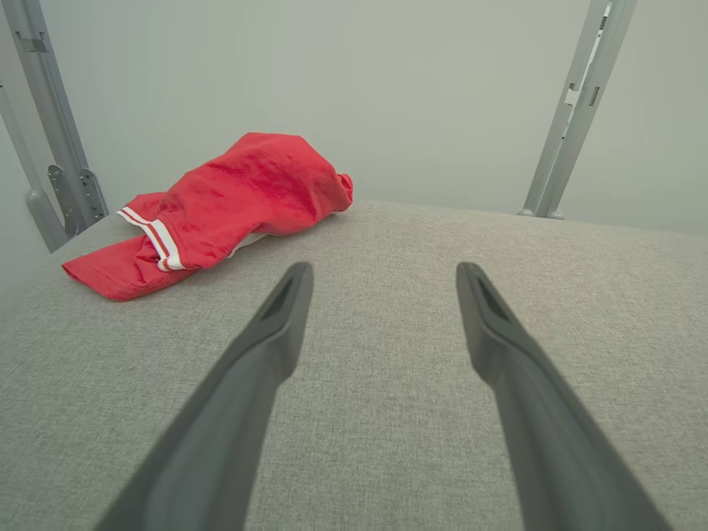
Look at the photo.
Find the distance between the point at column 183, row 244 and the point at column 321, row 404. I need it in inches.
6.9 inches
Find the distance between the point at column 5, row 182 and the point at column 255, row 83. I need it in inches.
18.1 inches
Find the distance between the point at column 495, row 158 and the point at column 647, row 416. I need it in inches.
23.4 inches
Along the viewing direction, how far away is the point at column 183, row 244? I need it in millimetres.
298 millimetres
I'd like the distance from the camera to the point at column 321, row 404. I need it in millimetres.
217 millimetres
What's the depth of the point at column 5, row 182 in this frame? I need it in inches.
24.2 inches
